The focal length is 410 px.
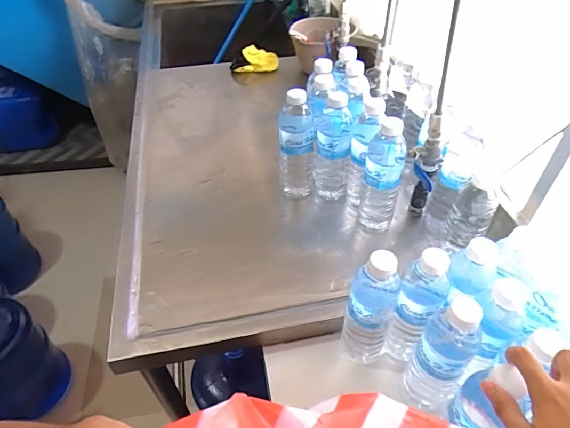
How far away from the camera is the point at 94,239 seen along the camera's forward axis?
6.112 feet

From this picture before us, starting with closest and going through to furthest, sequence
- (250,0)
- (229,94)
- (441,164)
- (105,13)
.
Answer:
(441,164) < (229,94) < (250,0) < (105,13)

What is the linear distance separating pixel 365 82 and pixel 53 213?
5.614ft

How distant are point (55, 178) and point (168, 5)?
42.16 inches

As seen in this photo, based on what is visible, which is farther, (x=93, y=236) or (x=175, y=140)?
(x=93, y=236)

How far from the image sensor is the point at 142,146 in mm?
906

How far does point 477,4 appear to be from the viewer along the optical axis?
51.8cm

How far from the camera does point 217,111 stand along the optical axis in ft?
3.433

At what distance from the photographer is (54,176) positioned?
206.7 centimetres

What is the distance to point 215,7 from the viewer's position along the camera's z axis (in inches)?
60.09

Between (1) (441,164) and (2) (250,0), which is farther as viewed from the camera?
(2) (250,0)

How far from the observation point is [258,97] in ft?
3.622

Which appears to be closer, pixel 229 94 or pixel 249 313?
pixel 249 313

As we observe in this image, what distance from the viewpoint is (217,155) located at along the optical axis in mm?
896

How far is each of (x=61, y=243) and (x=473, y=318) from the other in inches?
73.89

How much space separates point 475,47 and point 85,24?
1.555 m

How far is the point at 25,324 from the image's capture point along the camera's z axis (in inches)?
47.99

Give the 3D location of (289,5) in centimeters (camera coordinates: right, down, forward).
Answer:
(1.7, -69.9, 138.5)

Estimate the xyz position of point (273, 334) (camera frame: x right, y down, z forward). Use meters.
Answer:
(-0.016, 0.177, 0.594)

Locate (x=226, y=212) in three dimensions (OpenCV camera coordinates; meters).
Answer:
(-0.110, -0.002, 0.767)

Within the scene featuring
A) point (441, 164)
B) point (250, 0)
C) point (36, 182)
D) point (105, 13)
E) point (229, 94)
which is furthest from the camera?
point (36, 182)

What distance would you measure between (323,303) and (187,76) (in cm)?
79.0

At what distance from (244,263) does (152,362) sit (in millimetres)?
207
